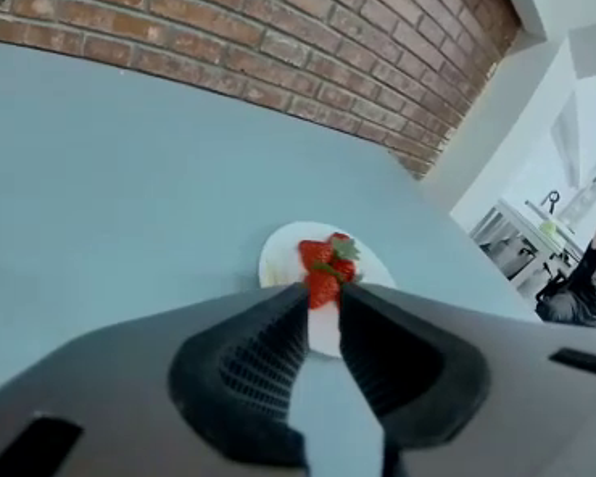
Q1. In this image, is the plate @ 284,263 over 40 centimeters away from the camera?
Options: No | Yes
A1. No

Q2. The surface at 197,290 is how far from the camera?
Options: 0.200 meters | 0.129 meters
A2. 0.200 meters

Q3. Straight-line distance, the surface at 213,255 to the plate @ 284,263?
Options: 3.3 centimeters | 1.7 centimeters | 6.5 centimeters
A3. 6.5 centimeters

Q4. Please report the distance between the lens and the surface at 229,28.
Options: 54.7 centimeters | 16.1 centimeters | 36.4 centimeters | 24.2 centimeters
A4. 36.4 centimeters

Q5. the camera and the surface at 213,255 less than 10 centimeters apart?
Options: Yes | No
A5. No

